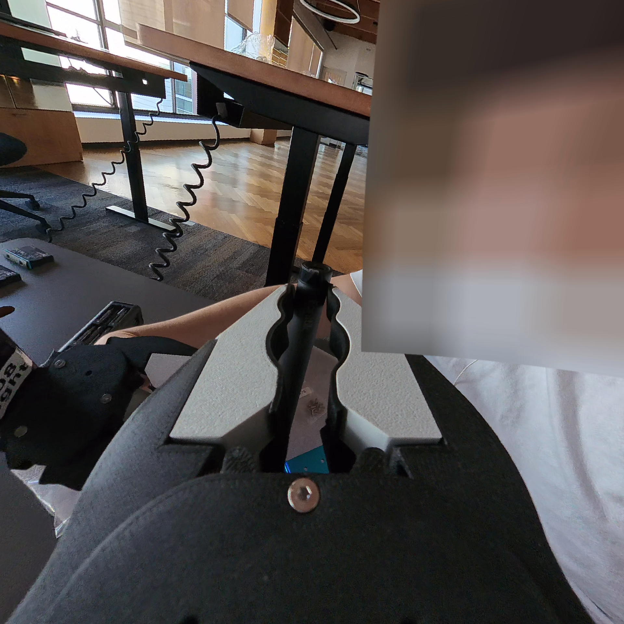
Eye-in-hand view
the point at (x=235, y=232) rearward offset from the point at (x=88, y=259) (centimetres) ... 186
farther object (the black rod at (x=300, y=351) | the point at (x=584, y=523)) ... point at (x=584, y=523)
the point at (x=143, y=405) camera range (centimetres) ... 7
